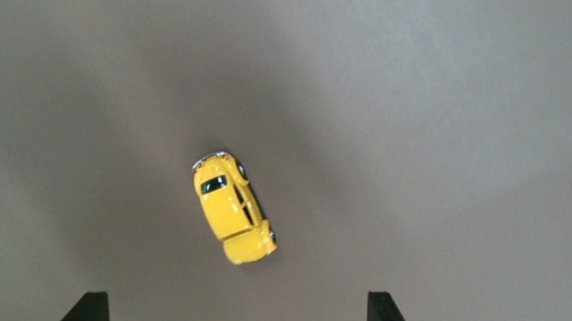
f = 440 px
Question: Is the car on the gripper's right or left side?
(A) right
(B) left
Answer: B

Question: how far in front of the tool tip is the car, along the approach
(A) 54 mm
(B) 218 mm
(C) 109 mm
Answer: B

